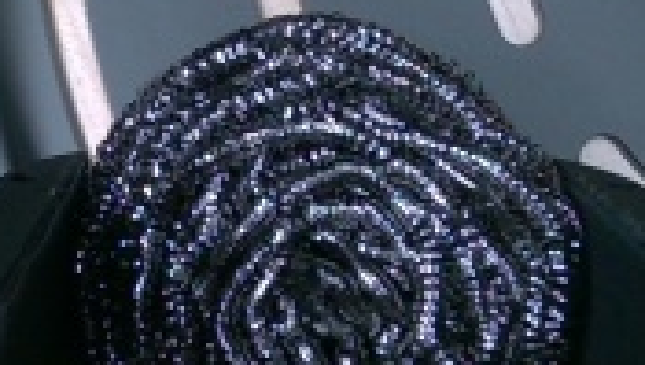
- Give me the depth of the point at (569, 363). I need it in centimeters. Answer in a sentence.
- From where the picture was taken, the point at (569, 363) is about 9 cm away.
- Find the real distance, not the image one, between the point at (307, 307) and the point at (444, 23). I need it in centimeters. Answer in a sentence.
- The 3D distance between the point at (307, 307) and the point at (444, 23) comes to 9 cm.
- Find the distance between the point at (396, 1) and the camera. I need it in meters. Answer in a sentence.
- Looking through the camera, the point at (396, 1) is about 0.15 m away.
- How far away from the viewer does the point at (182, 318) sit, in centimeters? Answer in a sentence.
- The range from the camera to the point at (182, 318) is 8 cm.
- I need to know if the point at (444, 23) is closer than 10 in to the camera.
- yes
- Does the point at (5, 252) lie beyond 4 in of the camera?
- no
